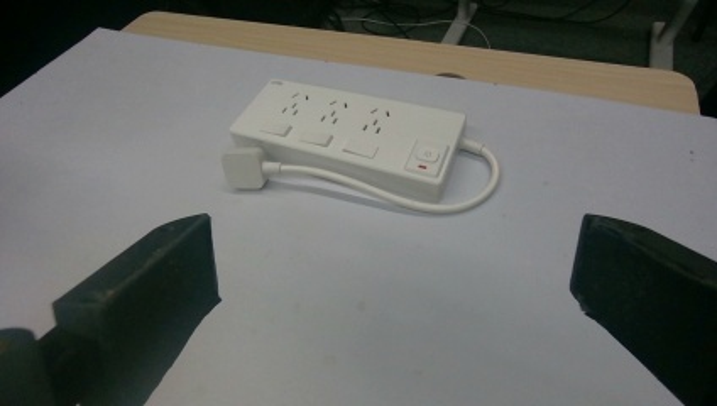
Is the breadth of the plug at (x=242, y=159) smaller than 2 centimeters? Write 1 for yes and 0 for no. 0
